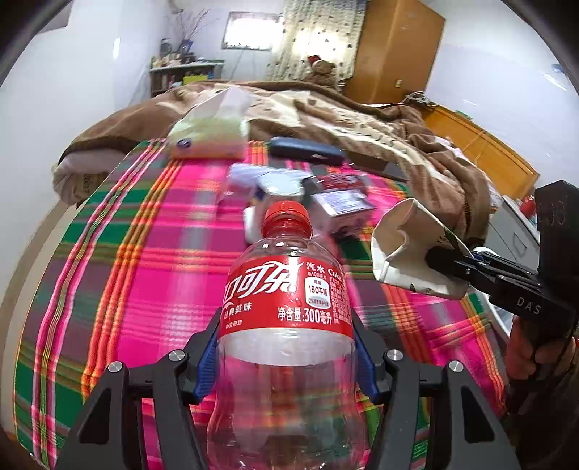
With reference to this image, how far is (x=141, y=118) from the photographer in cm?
42.5

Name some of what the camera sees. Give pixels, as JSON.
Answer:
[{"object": "empty clear cola bottle", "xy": [286, 300]}]

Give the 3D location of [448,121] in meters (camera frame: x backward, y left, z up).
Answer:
(-1.174, -1.269, 1.045)

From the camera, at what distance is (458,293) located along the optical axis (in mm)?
143

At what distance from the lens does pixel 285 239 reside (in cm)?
10.9

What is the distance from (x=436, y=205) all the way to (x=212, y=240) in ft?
2.593

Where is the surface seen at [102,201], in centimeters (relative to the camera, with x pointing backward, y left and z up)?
(-22.6, 25.9, 7.3)

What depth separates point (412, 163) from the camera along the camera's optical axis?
0.678m

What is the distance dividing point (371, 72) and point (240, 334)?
92.90 inches

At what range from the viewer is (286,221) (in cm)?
13.0

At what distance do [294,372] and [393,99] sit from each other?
2.276 m

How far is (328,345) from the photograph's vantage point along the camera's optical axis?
7.6 cm

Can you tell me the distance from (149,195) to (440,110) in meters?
2.082

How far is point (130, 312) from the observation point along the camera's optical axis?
149mm

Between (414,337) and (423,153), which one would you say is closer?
(414,337)

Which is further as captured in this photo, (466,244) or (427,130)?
(427,130)

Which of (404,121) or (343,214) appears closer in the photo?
(343,214)

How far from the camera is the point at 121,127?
15.61 inches
